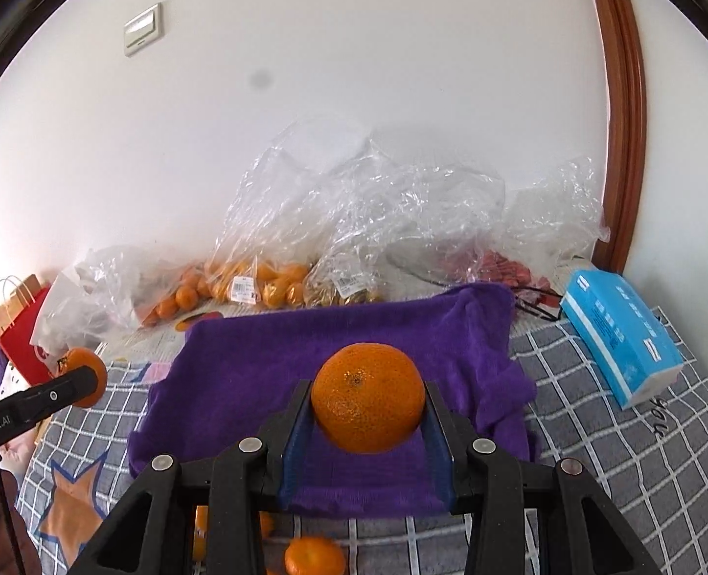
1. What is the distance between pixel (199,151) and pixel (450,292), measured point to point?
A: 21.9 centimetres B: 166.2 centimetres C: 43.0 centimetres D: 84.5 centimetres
C
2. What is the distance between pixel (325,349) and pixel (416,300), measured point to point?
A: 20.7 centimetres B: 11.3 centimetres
B
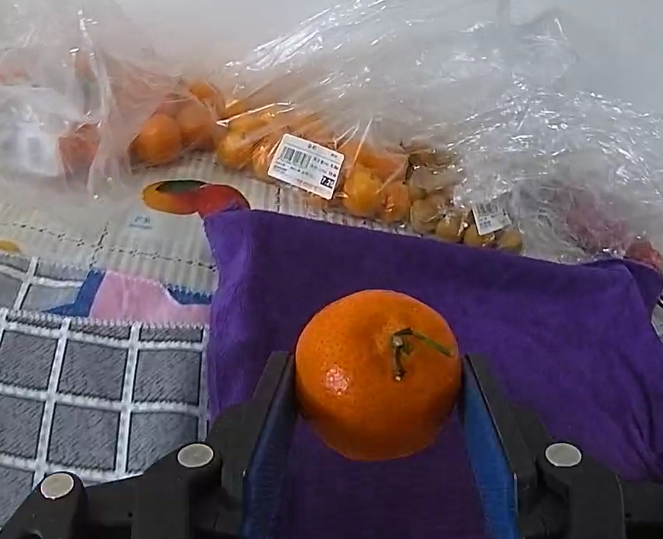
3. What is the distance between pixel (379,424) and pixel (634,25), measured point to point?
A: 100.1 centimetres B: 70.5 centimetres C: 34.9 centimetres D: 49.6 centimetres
D
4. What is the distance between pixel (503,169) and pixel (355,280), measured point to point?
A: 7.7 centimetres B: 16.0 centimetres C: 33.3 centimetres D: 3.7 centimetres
B
